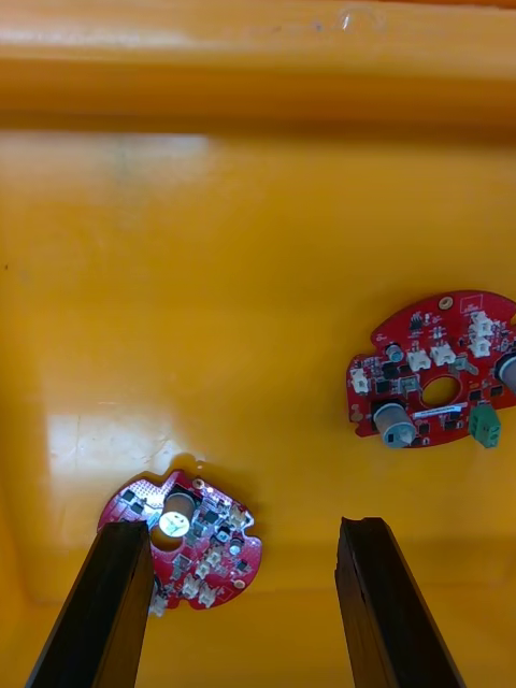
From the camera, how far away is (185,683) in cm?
23.3

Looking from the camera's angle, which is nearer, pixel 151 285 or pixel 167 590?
pixel 151 285

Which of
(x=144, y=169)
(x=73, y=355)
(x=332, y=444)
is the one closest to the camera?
(x=144, y=169)

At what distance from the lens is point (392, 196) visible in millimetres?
175

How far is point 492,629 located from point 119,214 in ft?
1.023

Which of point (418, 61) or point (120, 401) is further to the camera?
point (120, 401)

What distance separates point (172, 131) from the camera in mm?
160

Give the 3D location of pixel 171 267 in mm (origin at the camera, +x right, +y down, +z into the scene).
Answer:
(-33, -28, 181)

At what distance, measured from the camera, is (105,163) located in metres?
0.164

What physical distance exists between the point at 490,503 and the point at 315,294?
0.172 m

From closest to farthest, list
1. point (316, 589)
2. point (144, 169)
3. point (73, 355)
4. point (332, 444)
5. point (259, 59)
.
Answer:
1. point (259, 59)
2. point (144, 169)
3. point (73, 355)
4. point (332, 444)
5. point (316, 589)

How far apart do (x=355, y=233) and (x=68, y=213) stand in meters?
0.119

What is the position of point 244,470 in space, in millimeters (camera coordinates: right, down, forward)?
(-2, 72, 223)

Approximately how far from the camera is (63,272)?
17.9 cm

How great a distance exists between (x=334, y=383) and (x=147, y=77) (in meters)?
0.149

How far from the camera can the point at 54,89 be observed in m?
0.124

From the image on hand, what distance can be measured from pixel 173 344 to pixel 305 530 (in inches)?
5.40

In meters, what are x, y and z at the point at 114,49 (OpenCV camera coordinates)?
(-0.031, -0.066, 0.097)

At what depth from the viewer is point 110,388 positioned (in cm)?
20.1

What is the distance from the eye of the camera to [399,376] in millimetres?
196

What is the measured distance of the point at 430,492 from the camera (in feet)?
0.782

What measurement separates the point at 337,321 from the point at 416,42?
114mm

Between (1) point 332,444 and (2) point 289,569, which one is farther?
(2) point 289,569
